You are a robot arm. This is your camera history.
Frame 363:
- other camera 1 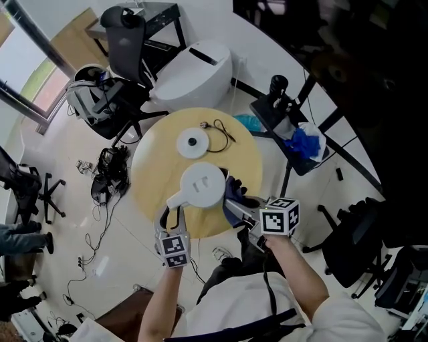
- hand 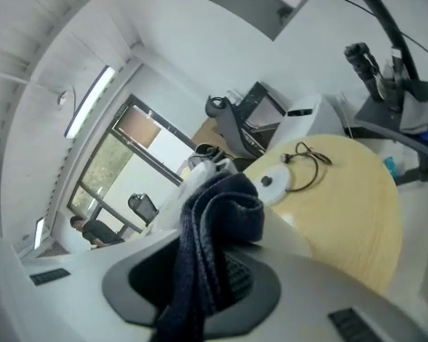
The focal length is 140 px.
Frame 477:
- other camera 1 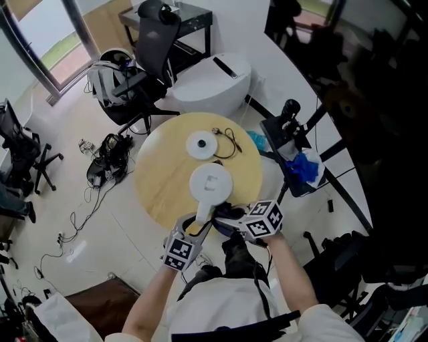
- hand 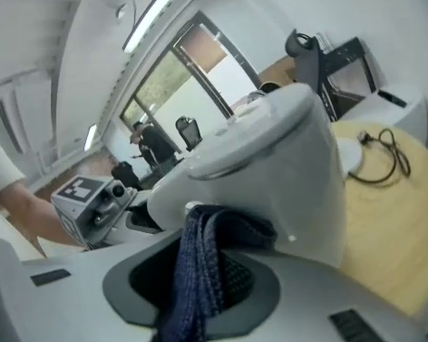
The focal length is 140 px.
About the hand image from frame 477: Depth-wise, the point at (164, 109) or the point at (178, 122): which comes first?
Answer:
the point at (178, 122)
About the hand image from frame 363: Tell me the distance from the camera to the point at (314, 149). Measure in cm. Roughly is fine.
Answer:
34 cm
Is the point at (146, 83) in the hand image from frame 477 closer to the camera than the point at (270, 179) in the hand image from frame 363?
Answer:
no
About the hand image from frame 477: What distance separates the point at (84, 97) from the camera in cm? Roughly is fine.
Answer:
182 cm
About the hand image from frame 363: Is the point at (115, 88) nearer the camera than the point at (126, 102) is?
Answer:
yes
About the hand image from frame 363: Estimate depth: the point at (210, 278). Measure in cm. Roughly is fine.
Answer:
7 cm
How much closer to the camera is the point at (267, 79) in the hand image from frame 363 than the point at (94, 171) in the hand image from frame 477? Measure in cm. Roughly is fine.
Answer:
217 cm
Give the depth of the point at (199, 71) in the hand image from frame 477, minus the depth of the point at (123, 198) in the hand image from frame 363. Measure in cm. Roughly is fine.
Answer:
-44 cm
